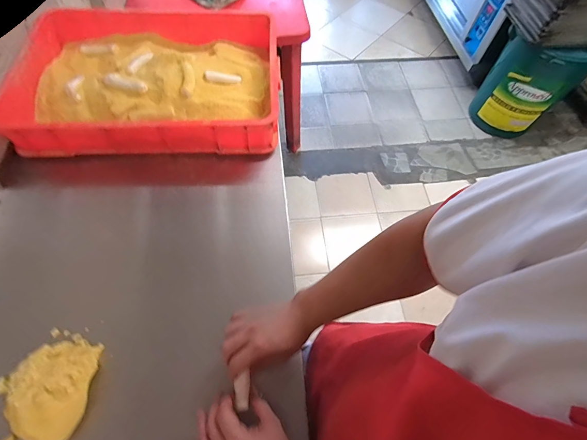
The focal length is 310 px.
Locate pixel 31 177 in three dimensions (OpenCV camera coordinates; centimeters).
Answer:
(-61.0, -9.8, 71.2)

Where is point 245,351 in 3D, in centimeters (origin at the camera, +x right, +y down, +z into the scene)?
(-6.8, 18.7, 43.8)

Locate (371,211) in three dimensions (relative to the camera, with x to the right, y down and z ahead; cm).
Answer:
(41.7, -4.3, 168.2)

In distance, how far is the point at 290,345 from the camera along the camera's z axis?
1.488 feet

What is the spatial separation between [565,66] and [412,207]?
0.980 metres

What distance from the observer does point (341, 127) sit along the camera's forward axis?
1.995 metres

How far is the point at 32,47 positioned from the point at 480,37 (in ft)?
7.714

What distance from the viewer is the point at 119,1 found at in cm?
127.9

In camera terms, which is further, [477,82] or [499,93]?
[477,82]

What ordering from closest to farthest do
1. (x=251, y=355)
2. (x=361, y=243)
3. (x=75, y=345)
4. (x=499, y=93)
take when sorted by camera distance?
(x=251, y=355)
(x=75, y=345)
(x=361, y=243)
(x=499, y=93)

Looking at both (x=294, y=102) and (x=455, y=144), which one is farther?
(x=455, y=144)

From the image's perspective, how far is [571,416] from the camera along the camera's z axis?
150 millimetres

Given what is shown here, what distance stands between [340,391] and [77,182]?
76.5 centimetres

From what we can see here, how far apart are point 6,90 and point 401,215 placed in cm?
158.3

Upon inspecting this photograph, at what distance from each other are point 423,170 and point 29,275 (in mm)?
1801

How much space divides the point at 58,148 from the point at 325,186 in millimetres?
1241

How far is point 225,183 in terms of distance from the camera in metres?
0.710

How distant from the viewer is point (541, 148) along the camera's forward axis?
200.5 centimetres

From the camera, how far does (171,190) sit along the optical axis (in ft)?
2.215

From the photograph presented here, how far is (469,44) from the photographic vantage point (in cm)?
213.6

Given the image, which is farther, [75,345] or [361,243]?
[361,243]

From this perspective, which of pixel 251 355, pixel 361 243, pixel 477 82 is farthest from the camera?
pixel 477 82

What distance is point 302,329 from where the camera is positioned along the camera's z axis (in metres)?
0.452
